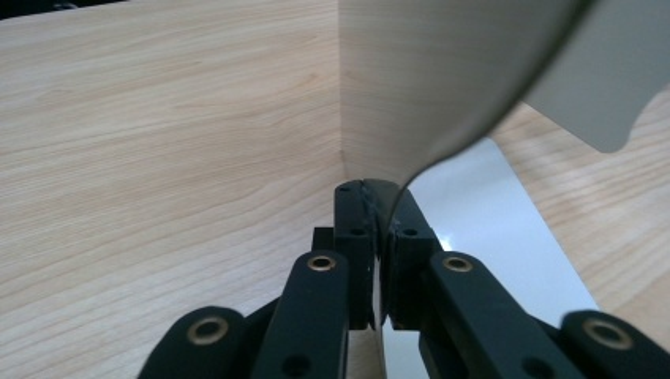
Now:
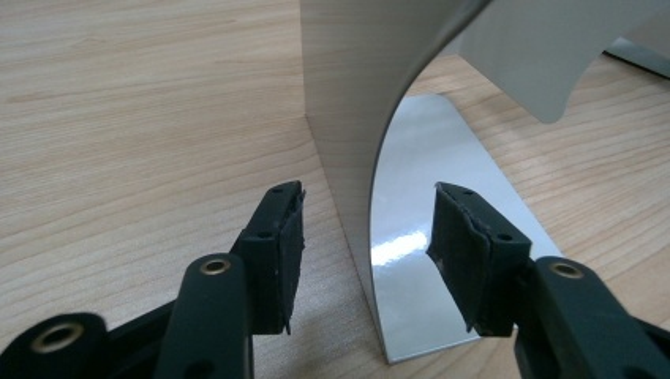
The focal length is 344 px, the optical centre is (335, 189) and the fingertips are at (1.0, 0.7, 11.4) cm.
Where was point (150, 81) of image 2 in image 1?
[109, 131]
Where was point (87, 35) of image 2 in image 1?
[53, 86]
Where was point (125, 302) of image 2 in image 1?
out of view
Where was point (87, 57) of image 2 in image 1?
[50, 109]
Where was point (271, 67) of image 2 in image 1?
[231, 109]
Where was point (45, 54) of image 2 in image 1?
[9, 108]
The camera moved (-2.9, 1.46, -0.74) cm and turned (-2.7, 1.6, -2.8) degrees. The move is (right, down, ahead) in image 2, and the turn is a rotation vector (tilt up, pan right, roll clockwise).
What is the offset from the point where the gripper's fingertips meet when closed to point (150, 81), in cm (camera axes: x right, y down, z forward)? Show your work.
Same point in image 1: (109, 131)
Lens distortion: small
Without the rotation = (109, 131) rotated by (2.7, -1.6, 2.8) degrees = (96, 101)
Shift in x = 96 - 150 = -54 px
Pixels from centre = 96 - 335 = -239 px
Depth = (focal length · move right - pixels from centre · move ahead) / shift = (344 · (-2.9) - (-239) · (-0.74)) / (-54) = (-997.6 - 176.86) / (-54) = -1174.46 / (-54) = 21.7 cm
Right of the camera = (x - centre x) · depth / focal length = (150 - 335) · 21.7 / 344 = -11.7 cm
Down from the camera = (y - centre y) · depth / focal length = (81 - 189) · 21.7 / 344 = -6.8 cm
From the fingertips = (right, down, depth) - fingertips = (-11.7, -6.8, 21.7) - (1.0, 0.7, 11.4) = (-12.7, -7.5, 10.3) cm
Would closing now pinch that exact spot? no
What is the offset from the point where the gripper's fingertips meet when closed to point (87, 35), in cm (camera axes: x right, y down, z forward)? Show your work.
Same point in image 1: (53, 86)
Lens distortion: small
Without the rotation = (53, 86) rotated by (2.7, -1.6, 2.8) degrees = (38, 51)
Shift in x = 38 - 87 = -49 px
Pixels from centre = 38 - 335 = -297 px
Depth = (focal length · move right - pixels from centre · move ahead) / shift = (344 · (-2.9) - (-297) · (-0.74)) / (-49) = (-997.6 - 219.78) / (-49) = -1217.38 / (-49) = 24.8 cm
Right of the camera ≈ -18.0 cm
Down from the camera ≈ -11.3 cm
From the fingertips = (right, down, depth) - fingertips = (-18.0, -11.3, 24.8) - (1.0, 0.7, 11.4) = (-19.0, -12.0, 13.4) cm
Would closing now pinch that exact spot? no
